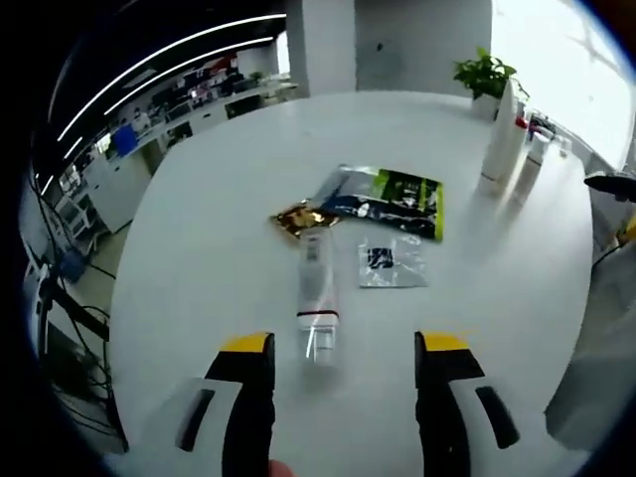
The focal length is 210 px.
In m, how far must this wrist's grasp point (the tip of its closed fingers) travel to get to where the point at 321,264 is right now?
0.050

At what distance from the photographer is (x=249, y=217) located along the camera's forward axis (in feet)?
0.797

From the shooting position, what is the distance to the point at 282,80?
10.735ft

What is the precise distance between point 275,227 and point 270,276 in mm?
65

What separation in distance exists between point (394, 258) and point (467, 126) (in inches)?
25.03

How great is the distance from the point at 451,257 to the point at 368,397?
14.9 centimetres

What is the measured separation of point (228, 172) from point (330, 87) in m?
2.587

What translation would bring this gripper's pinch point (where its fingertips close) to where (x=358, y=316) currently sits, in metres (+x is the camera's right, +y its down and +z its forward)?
(0.018, 0.005, 0.033)

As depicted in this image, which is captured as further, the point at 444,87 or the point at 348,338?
the point at 444,87

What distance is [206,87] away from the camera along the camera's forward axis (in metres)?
2.702

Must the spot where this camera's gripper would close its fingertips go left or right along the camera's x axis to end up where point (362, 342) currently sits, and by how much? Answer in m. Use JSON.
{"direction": "right", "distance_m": 0.020}

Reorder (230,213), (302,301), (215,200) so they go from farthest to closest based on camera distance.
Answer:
(215,200) > (230,213) > (302,301)

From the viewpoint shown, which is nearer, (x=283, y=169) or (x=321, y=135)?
(x=283, y=169)

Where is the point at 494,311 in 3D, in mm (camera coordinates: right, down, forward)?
(141, 60, 145)

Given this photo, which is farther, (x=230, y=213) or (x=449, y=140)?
(x=449, y=140)

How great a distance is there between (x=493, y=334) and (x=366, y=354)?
0.112 metres

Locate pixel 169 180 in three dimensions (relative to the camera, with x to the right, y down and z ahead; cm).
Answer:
(-41.1, -15.7, 36.8)

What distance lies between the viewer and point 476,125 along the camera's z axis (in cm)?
54.3

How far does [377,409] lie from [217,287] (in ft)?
0.574

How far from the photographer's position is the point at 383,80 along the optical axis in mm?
2302

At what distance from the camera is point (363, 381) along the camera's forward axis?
12.4 cm

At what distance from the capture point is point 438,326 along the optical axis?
145mm

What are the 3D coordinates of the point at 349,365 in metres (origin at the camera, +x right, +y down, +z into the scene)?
(0.007, 0.085, 0.132)

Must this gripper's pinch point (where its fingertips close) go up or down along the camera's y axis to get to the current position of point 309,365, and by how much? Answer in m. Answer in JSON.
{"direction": "down", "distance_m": 0.036}

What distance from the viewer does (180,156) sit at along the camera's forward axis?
47.8 centimetres

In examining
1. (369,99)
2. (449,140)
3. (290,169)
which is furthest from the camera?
(369,99)

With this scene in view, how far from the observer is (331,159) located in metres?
0.329
